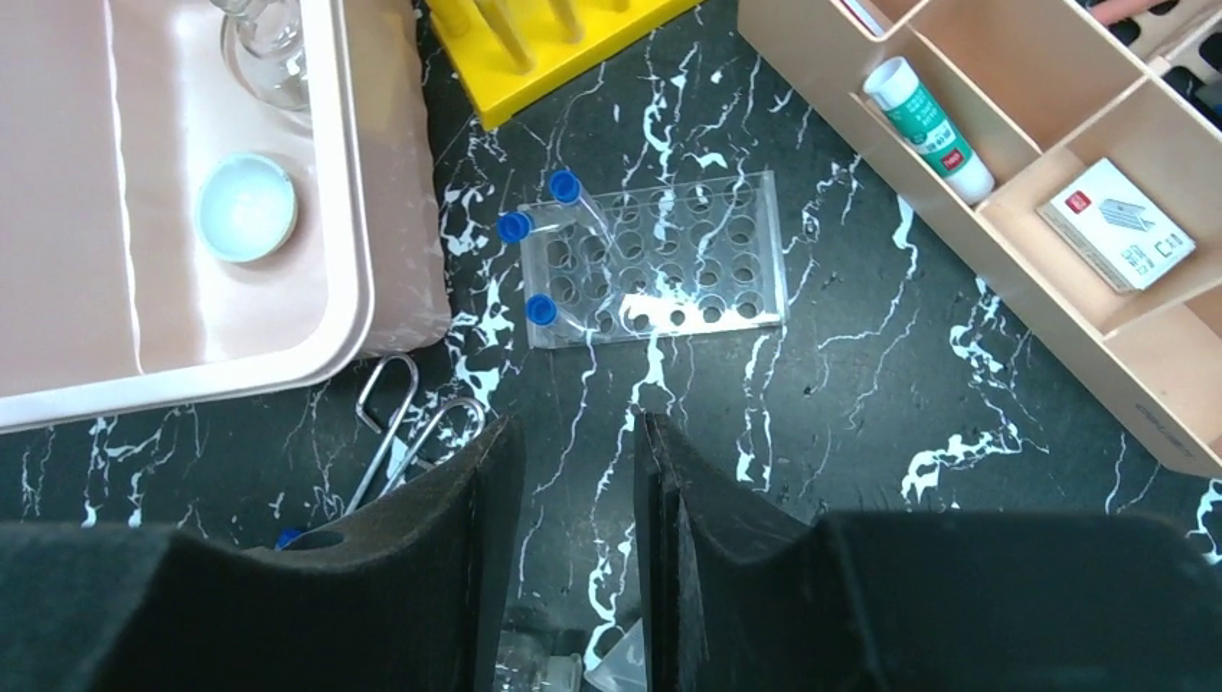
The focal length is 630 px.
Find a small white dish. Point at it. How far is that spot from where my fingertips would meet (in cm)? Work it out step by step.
Where the fingertips would meet: at (577, 424), depth ≈ 14.9 cm
Small white dish: at (248, 195), depth ≈ 37.5 cm
Forward = object depth − fingertip depth = 37.5 − 14.9 = 22.6 cm
Right of the fingertips ≈ -21.1 cm
Down from the fingertips ≈ -11.2 cm
Straight-line distance = √(forward² + right² + down²) = √(22.6² + (-21.1)² + (-11.2)²) = 32.9 cm
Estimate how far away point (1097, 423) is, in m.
0.31
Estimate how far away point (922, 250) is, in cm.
32.9
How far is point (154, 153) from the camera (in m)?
0.37
